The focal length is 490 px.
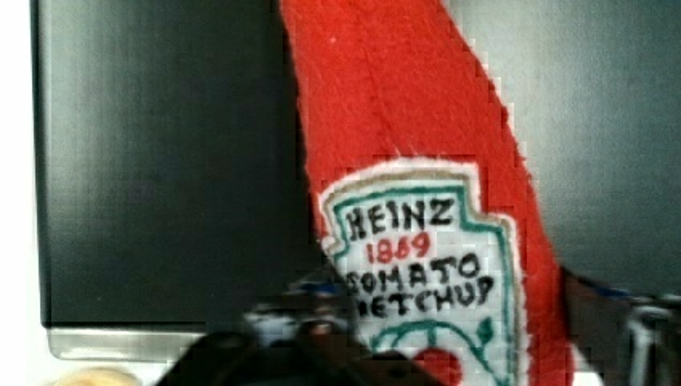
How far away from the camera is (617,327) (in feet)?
0.412

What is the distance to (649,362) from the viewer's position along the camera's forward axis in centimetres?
11.4

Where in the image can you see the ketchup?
(418, 161)

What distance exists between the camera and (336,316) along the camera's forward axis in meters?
0.115

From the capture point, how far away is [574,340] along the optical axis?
15.1 centimetres

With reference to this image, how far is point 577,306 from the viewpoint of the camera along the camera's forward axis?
0.147 m

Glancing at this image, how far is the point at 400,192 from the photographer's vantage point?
0.144 metres

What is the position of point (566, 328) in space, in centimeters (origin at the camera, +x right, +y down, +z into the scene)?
(6.7, 4.4, 15.2)

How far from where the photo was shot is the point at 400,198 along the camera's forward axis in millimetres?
144

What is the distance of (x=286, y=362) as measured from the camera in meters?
0.104
